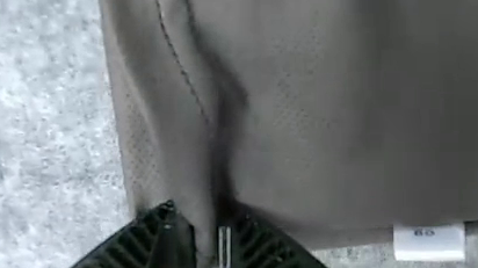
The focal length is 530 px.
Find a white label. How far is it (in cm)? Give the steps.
Position in the image: (429, 241)
Edge pixels: (393, 243), (464, 243)
Apparent span = 464 - 393 = 71 px
Actual span ≈ 1.8 cm
Depth = focal length * actual span / apparent span = 530 * 1.8 / 71 = 13.4 cm
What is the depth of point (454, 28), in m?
0.12
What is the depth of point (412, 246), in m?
0.14
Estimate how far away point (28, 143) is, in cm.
13.5
